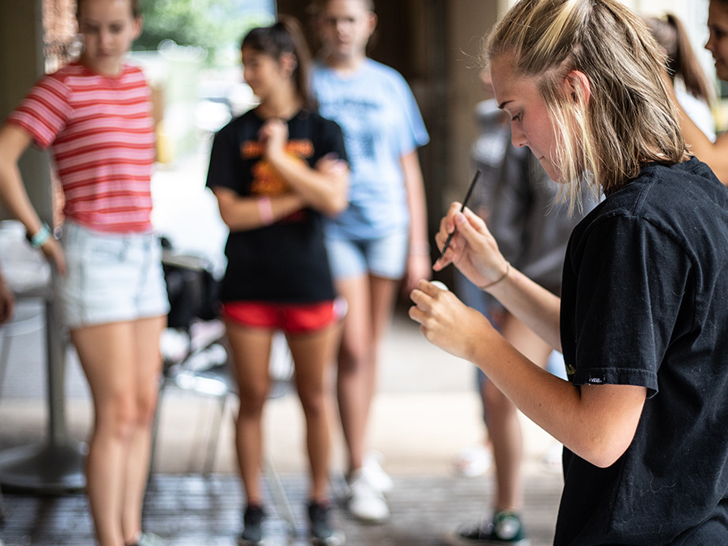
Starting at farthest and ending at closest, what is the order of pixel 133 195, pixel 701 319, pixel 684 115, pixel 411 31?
pixel 411 31, pixel 133 195, pixel 684 115, pixel 701 319

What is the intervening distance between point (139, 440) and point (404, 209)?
133 centimetres

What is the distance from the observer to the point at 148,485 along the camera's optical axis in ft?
10.7

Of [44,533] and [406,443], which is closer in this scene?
[44,533]

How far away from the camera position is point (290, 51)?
2.78 m

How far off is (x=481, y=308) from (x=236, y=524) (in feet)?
3.86

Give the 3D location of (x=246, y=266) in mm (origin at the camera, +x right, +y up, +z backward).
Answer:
(-376, 22, -2738)

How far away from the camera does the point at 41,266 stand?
3411mm

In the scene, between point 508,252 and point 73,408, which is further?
point 73,408

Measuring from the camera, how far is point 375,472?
3273 mm

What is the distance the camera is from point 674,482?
1.18 m

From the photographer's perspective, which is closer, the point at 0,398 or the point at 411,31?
the point at 0,398

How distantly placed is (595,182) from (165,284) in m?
2.07

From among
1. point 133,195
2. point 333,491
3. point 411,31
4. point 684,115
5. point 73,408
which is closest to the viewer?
point 684,115

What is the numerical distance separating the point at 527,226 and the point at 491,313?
338 mm

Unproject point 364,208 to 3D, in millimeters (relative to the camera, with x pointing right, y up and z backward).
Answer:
(3, 237, -3135)

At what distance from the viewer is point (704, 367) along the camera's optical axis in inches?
45.2

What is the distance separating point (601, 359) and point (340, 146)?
6.09ft

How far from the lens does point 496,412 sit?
2782 millimetres

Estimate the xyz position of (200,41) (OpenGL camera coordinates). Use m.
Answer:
(-1.42, 2.01, -7.40)

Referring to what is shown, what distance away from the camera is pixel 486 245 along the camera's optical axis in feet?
5.07

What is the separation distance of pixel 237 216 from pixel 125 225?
14.1 inches

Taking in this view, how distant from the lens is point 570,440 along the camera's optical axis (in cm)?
115
